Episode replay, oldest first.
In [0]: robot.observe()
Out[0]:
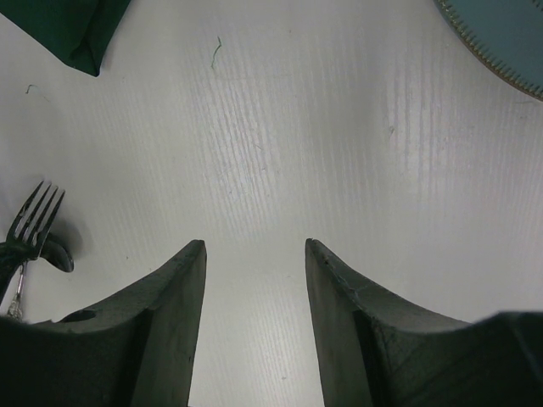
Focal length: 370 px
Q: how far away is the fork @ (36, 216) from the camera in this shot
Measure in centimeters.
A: 27.2 cm.
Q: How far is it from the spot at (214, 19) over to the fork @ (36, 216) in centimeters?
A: 20.0 cm.
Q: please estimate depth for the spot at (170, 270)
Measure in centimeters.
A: 10.5 cm.
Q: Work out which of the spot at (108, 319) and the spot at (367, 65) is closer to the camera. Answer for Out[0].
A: The spot at (108, 319).
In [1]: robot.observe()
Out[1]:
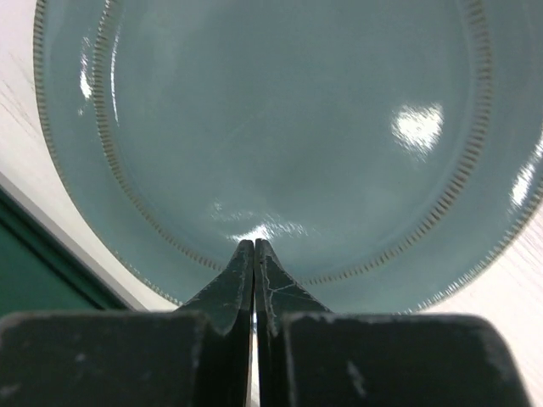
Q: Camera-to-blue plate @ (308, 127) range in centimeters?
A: 16.6 cm.
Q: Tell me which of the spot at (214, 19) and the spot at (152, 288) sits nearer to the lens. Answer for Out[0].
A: The spot at (152, 288).
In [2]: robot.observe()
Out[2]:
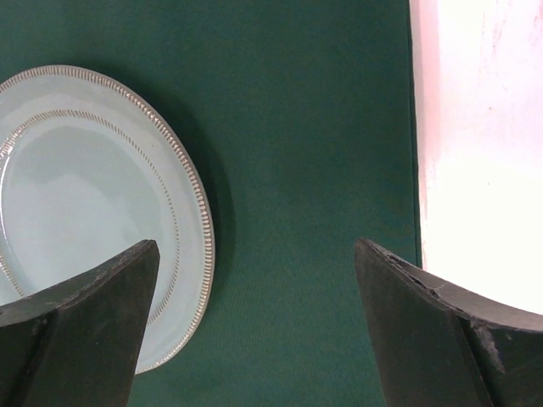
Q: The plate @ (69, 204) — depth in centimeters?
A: 26.1 cm.
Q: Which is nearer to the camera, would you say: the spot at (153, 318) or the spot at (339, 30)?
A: The spot at (339, 30).
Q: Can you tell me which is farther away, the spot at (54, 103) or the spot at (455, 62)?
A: The spot at (54, 103).
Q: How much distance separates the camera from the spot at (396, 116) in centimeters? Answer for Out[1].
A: 15.8 cm.
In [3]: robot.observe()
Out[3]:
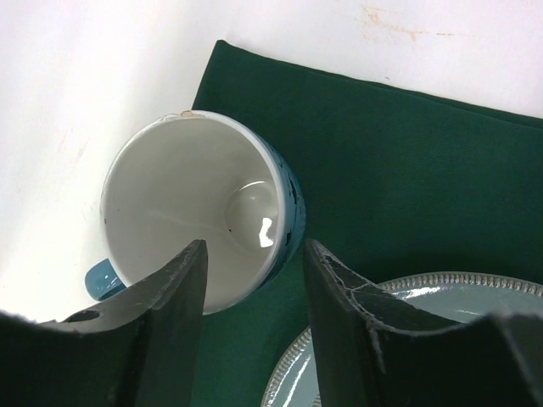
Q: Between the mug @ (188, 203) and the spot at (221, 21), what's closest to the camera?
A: The mug @ (188, 203).
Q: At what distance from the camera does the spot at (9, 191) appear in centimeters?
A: 31.7 cm.
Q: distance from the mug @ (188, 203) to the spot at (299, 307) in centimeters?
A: 9.5 cm.
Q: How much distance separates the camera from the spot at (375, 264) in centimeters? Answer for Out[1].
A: 17.6 cm.
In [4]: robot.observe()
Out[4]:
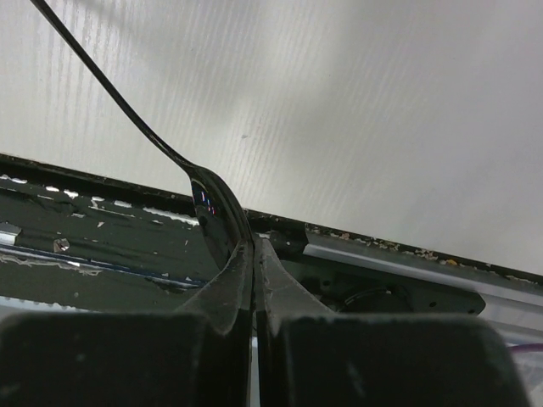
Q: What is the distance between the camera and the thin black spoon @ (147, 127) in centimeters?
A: 22.1 cm.
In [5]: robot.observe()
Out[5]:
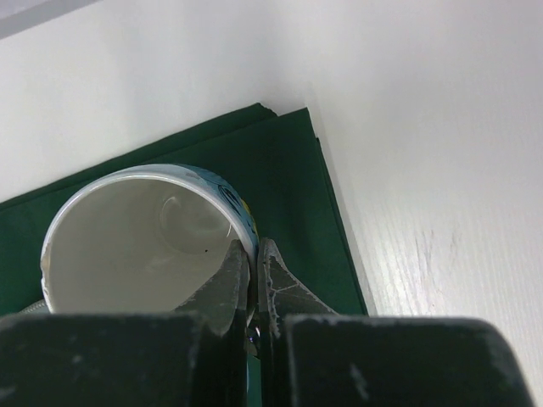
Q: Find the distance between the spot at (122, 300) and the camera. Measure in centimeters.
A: 16.5 cm.
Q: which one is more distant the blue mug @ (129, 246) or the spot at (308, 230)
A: The spot at (308, 230).
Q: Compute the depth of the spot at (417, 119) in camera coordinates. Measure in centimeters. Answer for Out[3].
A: 22.0 cm.
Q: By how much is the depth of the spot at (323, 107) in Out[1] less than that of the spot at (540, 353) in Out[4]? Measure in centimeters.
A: 21.9 cm.
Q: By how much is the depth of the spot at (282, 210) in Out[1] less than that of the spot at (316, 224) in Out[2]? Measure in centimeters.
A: 3.9 cm.
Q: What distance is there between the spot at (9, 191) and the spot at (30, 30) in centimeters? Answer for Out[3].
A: 14.9 cm.
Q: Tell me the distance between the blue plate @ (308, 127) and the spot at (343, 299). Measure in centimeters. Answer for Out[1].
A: 8.4 cm.
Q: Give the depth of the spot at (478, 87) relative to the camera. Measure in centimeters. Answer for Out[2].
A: 19.0 cm.
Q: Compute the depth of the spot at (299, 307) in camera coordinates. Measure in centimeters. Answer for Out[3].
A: 22.9 cm.
